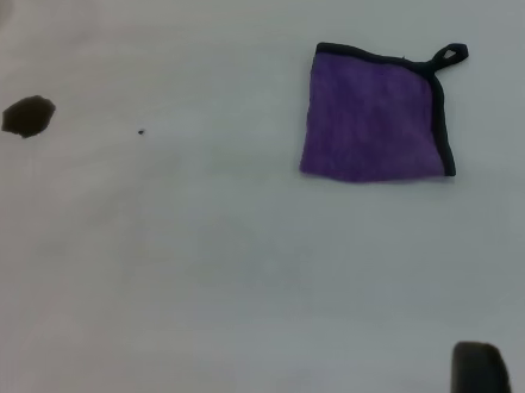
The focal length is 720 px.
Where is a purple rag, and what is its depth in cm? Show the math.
Location: (376, 123)
Edges: (309, 112), (443, 113)
Size in the image = sqrt((443 - 309)^2 + (113 - 112)^2) = 134 px
Real size: about 10.6 cm
Distance from the camera = focal length * real size / size in the image = 720 * 10.6 / 134 = 57.0 cm
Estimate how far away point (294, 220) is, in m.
0.528
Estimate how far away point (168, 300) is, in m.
0.497
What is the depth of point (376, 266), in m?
0.510
